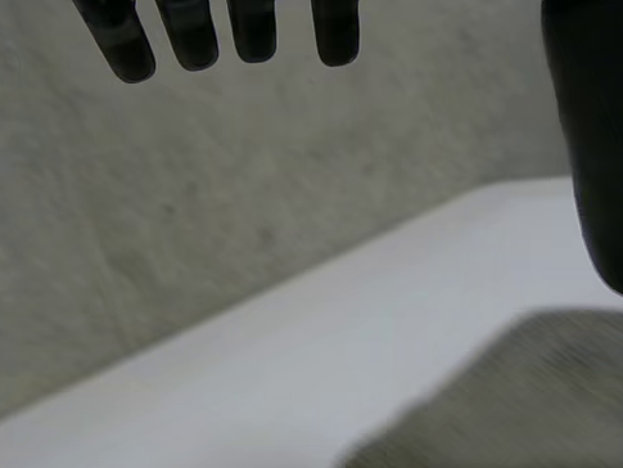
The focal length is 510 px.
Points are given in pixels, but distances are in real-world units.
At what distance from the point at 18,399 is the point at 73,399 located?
69mm

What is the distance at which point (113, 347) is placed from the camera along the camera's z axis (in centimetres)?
62.9

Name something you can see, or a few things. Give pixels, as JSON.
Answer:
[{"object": "towel", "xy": [577, 426]}]

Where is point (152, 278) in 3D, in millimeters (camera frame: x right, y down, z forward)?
(-198, 55, 648)

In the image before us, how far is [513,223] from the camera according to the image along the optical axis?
2.183 ft

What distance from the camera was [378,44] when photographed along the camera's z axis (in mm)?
806

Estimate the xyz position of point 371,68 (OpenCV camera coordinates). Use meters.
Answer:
(0.098, -0.268, 0.801)

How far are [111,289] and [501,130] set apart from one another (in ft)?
2.417

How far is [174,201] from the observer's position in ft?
2.163

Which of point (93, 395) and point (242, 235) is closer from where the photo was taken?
point (93, 395)

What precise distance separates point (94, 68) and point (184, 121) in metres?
0.119

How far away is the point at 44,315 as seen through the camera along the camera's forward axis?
1.948ft

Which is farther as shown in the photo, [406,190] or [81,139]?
[406,190]

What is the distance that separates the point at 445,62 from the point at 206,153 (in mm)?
471

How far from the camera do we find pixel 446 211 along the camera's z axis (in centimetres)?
82.5

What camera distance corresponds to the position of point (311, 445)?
1.117 feet

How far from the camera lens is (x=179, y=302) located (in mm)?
664

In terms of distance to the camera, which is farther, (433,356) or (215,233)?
(215,233)
